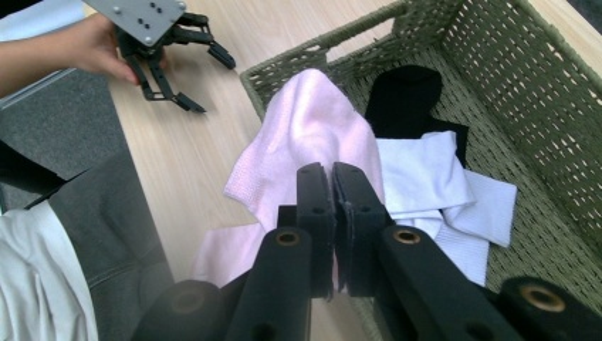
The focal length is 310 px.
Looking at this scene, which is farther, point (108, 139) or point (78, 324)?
point (108, 139)

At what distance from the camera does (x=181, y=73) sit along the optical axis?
0.441m

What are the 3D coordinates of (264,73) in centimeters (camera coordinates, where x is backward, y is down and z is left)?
(-29.9, -9.4, 3.5)

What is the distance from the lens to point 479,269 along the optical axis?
317mm

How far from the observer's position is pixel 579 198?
0.313 m

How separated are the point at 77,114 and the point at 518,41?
58.78 inches

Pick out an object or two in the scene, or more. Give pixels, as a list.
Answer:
- pink sock [305,120]

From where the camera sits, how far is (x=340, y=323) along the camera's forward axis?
331mm

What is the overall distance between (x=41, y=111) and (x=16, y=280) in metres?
1.228

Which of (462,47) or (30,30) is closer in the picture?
(462,47)

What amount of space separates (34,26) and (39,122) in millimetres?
436

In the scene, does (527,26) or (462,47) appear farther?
(462,47)

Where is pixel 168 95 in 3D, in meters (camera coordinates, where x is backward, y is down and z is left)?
(-0.379, -0.091, 0.163)

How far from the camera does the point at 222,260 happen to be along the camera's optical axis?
0.360 m

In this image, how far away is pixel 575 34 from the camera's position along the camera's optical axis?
38.3cm

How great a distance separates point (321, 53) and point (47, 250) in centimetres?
46.0

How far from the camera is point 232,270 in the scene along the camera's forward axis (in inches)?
14.00

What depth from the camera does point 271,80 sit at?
0.314 m
